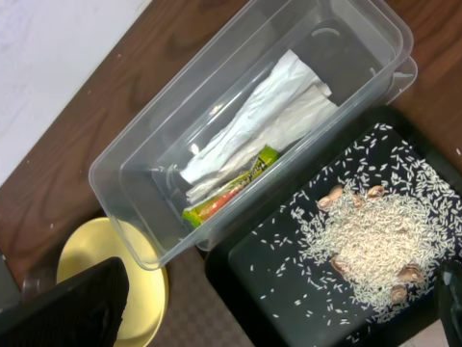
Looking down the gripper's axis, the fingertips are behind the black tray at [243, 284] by 0.21 m.
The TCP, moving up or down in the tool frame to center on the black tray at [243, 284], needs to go 0.21 m down.
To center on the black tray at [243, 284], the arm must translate left.
